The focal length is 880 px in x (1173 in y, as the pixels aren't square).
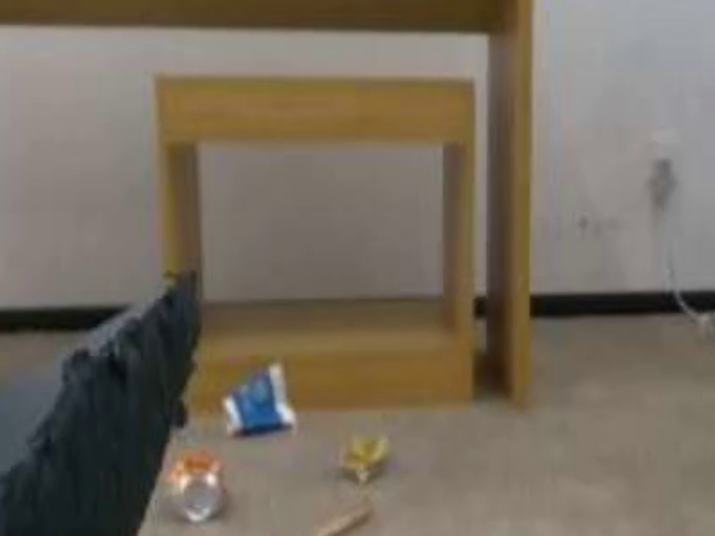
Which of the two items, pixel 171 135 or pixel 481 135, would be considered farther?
pixel 481 135

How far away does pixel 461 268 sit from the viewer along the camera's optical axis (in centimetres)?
168.1

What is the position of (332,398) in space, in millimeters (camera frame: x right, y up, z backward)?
(-42, -190, -1675)

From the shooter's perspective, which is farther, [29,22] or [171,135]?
[29,22]

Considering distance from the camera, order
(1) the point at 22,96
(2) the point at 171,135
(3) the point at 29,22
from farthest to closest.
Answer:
1. (1) the point at 22,96
2. (3) the point at 29,22
3. (2) the point at 171,135

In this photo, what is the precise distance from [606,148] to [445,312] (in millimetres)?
680

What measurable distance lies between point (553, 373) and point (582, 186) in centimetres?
56.8

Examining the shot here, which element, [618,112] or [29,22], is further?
[618,112]

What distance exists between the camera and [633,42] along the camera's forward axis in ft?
7.307

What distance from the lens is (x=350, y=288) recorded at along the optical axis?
2.261m

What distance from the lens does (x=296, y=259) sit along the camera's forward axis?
2255 millimetres

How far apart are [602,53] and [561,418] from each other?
94.2 cm

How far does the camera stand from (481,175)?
228.4 cm

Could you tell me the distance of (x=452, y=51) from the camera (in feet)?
7.347

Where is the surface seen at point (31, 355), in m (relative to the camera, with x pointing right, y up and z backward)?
(-0.731, -0.154, -2.095)

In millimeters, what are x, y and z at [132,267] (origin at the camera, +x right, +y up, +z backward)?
(-548, -2, -2258)

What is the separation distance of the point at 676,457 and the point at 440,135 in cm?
61.9

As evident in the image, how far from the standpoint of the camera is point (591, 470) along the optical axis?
4.542 ft

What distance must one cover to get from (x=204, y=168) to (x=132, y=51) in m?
0.268

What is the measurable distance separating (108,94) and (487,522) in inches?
54.95

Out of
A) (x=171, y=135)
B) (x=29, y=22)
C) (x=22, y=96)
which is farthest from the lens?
(x=22, y=96)

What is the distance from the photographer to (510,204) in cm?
164.4

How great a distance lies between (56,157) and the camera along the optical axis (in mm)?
2236
